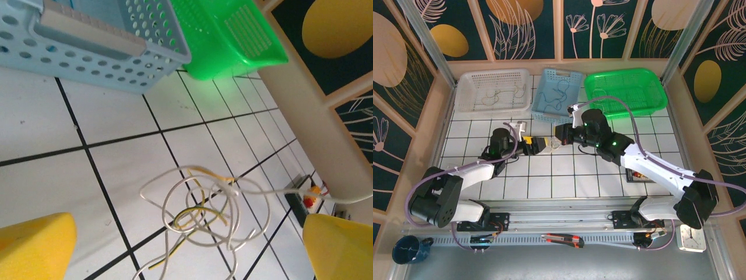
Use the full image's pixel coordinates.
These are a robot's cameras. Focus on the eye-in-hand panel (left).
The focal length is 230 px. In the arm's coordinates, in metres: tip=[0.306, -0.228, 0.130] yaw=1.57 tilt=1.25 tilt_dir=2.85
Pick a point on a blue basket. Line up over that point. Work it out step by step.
Blue basket: at (88, 65)
Spot straight below the gripper: (78, 267)
Error right in the image ≈ -0.052 m (measured in the arm's xy plane; from this camera angle, the point appears right of the landing spot)
Error up in the image ≈ 0.158 m
Image right, in the arm's axes = (cos(yaw), sin(yaw)) = (cos(1.57), sin(1.57)) = (0.001, 1.000)
Image up, in the arm's axes = (-sin(yaw), cos(yaw)) = (-1.000, 0.001)
Move = error right · image right + error up · image up = -0.052 · (0.001, 1.000) + 0.158 · (-1.000, 0.001) = (-0.158, -0.052) m
Goal = tip + move = (0.306, -0.228) + (-0.158, -0.052) = (0.148, -0.280) m
Length of the move = √((-0.158)² + (-0.052)²) = 0.166 m
Lined up already (within 0.02 m)? 0.166 ≥ 0.02, so no
